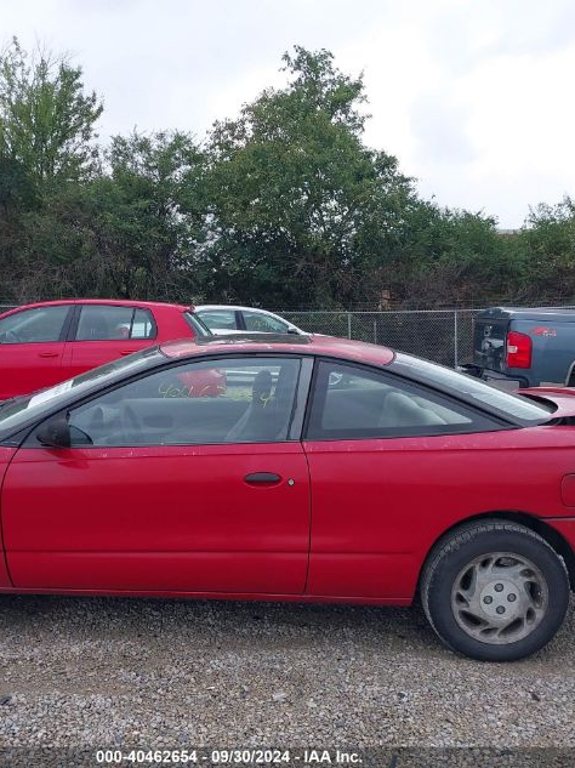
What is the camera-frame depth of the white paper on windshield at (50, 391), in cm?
437.1
